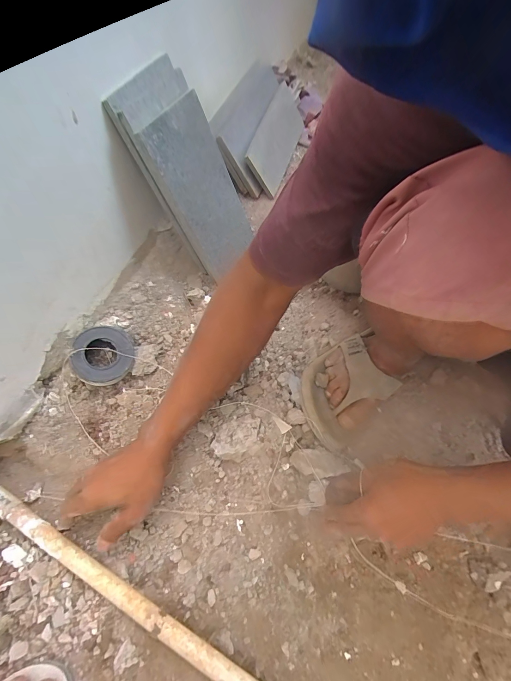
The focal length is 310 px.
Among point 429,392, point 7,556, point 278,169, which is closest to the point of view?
point 7,556

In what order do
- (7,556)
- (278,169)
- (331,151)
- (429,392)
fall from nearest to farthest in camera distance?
1. (331,151)
2. (7,556)
3. (429,392)
4. (278,169)

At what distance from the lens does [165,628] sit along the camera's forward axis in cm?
35.9

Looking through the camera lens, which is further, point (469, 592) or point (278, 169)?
point (278, 169)

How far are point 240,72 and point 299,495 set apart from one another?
0.89 m

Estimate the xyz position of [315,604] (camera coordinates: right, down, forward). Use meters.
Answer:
(0.077, 0.338, 0.394)

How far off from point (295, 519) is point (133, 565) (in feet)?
0.75

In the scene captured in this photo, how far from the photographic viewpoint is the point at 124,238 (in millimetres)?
537

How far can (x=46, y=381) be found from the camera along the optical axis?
1.514ft

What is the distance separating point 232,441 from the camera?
1.462 feet

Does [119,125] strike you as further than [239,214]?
No

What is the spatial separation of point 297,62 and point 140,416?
117.8 cm

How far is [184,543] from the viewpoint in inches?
16.91

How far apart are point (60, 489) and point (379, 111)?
0.59 m

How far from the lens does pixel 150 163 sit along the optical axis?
0.43 meters

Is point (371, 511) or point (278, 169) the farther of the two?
point (278, 169)

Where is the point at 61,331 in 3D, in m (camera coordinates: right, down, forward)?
(-0.285, -0.013, 0.452)

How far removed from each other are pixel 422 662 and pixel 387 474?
226 mm

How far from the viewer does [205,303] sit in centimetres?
58.3

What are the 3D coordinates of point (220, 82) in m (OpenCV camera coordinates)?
(-0.071, -0.521, 0.622)

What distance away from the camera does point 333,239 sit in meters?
0.27

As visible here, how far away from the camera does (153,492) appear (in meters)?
0.36

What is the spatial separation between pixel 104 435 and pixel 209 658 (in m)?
0.30
